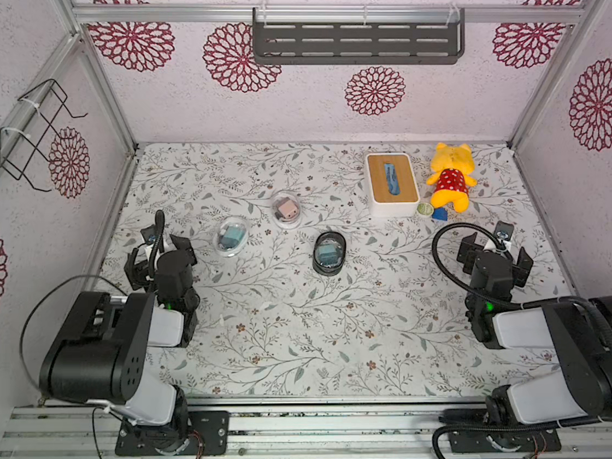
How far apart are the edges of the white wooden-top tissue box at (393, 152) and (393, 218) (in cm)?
19.4
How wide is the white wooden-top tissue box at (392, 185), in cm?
13.9
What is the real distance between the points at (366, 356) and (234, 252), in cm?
38.6
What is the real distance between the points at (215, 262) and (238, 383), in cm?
28.4
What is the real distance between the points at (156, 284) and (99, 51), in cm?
65.9
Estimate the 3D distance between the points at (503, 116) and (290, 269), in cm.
77.9
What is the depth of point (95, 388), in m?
0.447
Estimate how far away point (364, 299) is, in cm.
92.7
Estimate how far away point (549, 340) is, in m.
0.512
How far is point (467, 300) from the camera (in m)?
0.774
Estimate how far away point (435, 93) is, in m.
1.152
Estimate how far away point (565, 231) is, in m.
1.079
